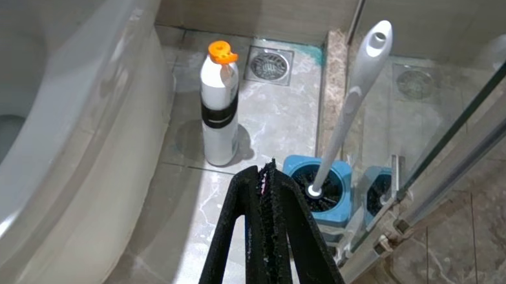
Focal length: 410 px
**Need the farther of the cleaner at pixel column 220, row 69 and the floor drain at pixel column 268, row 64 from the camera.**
floor drain

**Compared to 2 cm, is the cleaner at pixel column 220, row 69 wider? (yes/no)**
Yes.

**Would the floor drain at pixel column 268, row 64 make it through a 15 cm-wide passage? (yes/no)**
Yes.

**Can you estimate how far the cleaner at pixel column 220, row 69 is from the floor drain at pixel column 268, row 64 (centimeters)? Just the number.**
36.1

